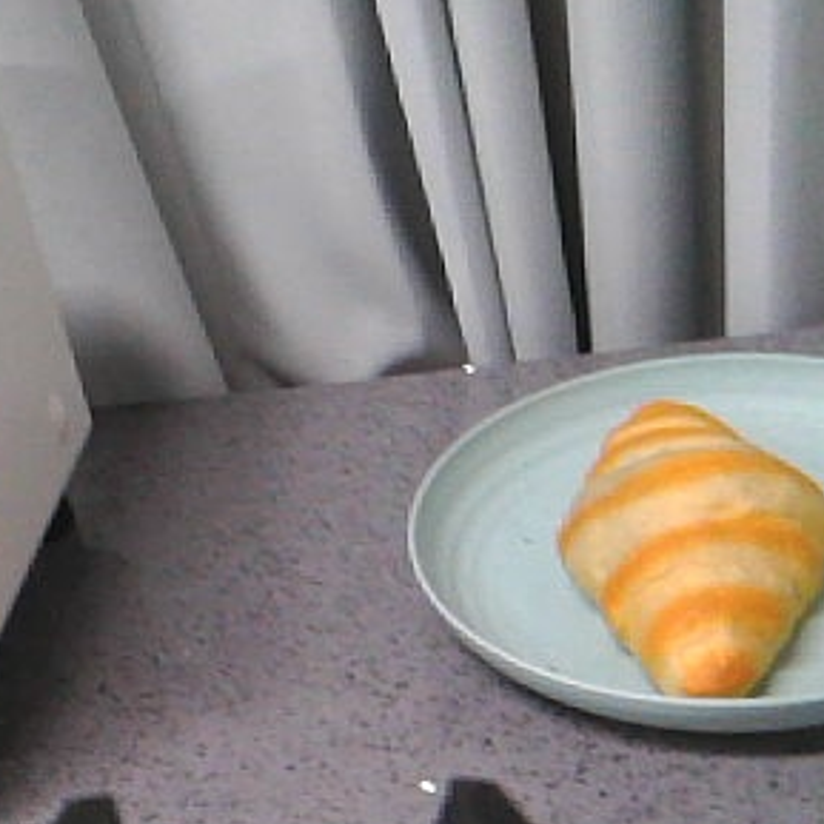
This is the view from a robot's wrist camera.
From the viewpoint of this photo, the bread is 16.4 in away.
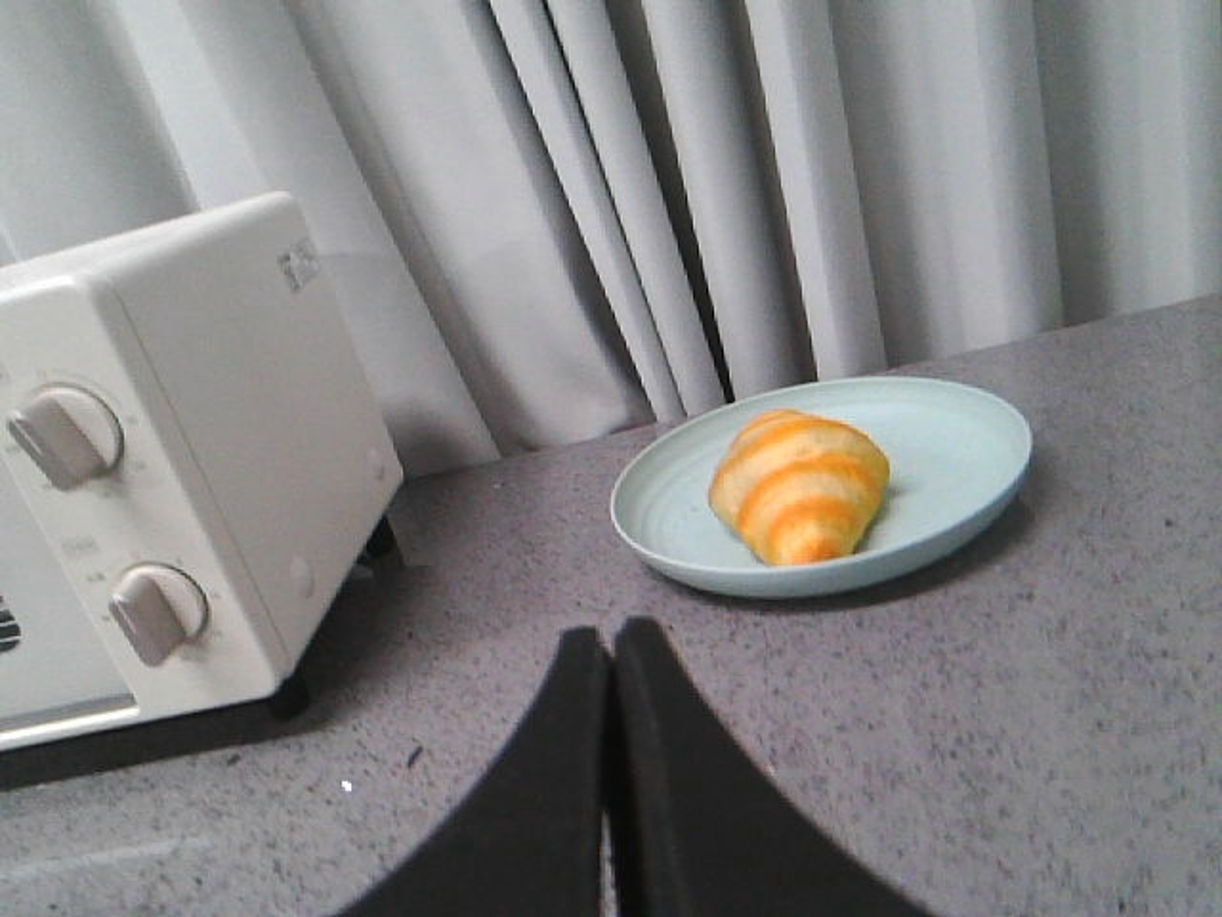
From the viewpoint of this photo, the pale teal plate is 18.6 in away.
